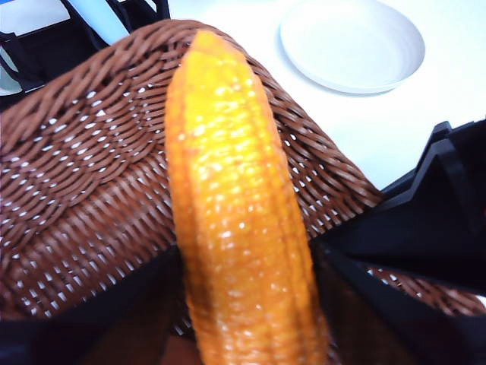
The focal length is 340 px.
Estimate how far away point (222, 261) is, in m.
0.13
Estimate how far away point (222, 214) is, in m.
0.13
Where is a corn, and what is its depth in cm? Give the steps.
Location: (236, 214)
Edge pixels: (173, 217), (293, 190)
Size in pixels = √((293 - 173)² + (217 - 190)²) = 123 px
Actual size ≈ 5.0 cm
Distance = focal length · actual size / size in pixels = 340 · 5.0 / 123 = 13.8 cm
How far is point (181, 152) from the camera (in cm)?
13.4
